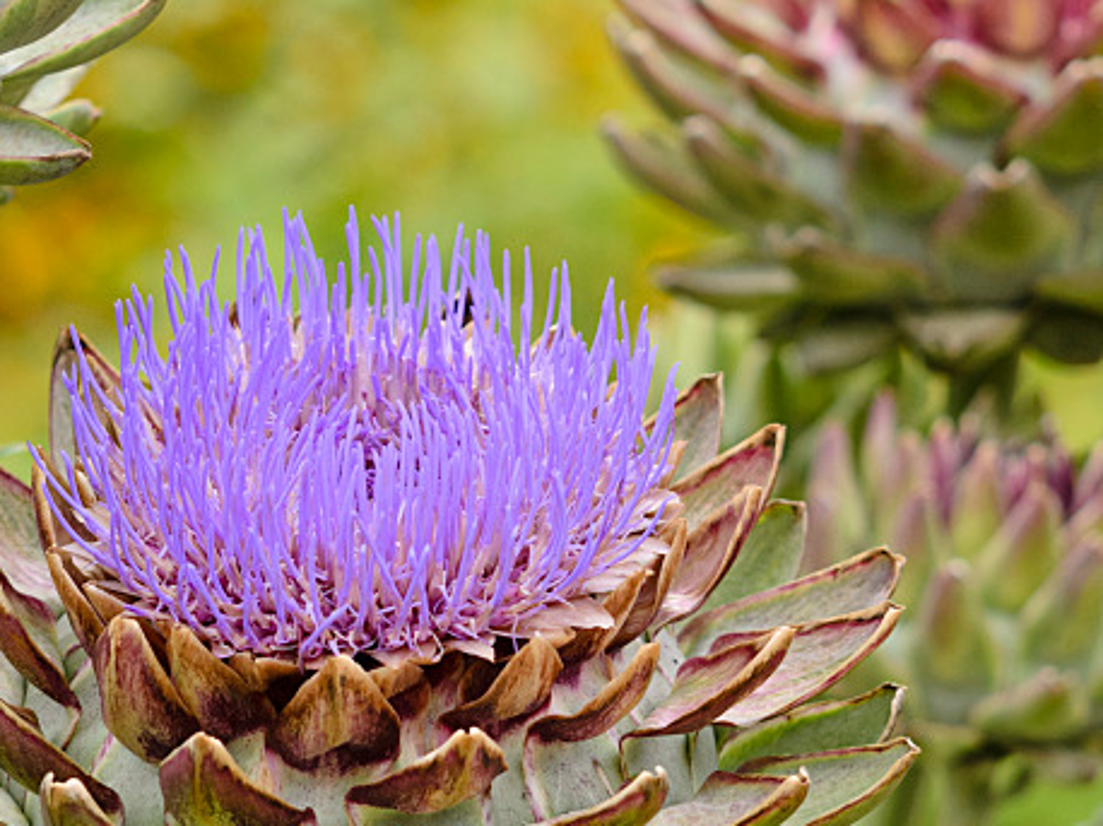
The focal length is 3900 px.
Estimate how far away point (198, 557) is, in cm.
44.0
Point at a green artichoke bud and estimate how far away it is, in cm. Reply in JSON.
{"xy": [367, 716], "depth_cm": 42.3}
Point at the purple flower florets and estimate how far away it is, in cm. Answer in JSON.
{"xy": [364, 449], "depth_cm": 44.9}
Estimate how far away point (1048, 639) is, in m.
0.57
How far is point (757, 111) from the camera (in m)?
0.60
